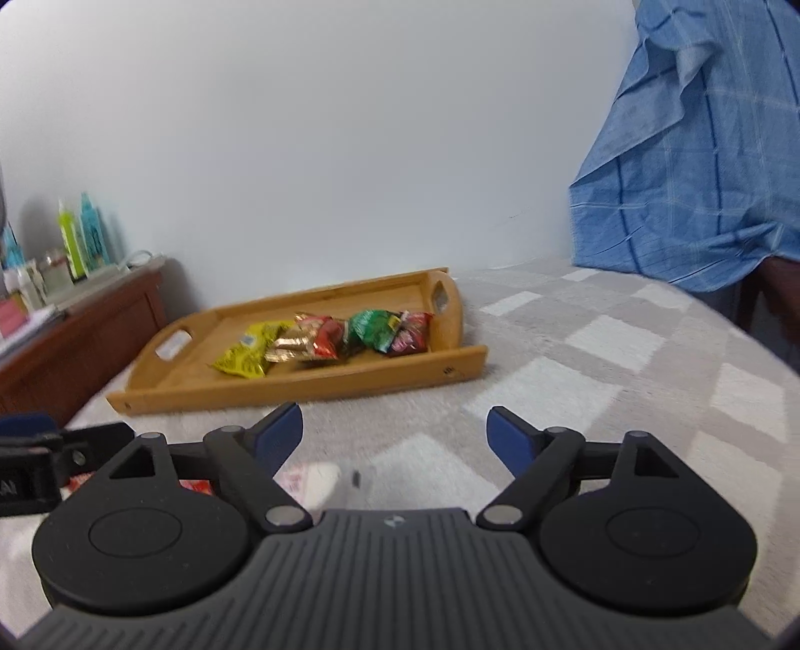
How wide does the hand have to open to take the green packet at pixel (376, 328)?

0.042 m

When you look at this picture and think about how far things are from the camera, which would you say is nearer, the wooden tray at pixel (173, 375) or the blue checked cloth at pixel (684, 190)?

the wooden tray

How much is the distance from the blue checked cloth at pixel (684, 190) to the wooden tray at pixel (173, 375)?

0.828 m

